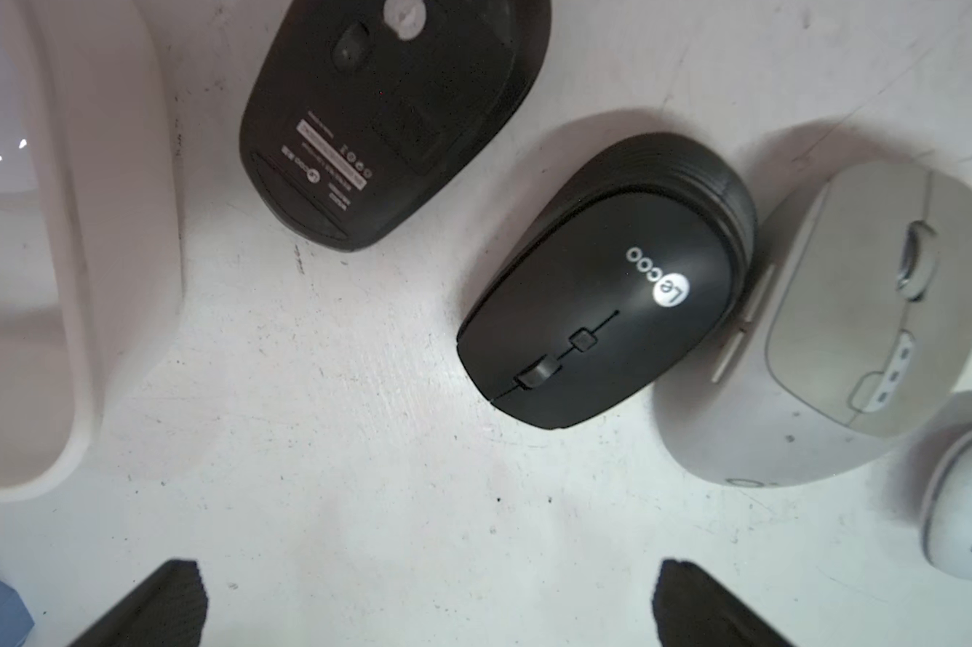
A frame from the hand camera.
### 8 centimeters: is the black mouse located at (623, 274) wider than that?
No

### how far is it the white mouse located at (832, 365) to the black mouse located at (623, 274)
Approximately 5.8 centimeters

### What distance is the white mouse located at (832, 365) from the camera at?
Approximately 12.9 centimeters

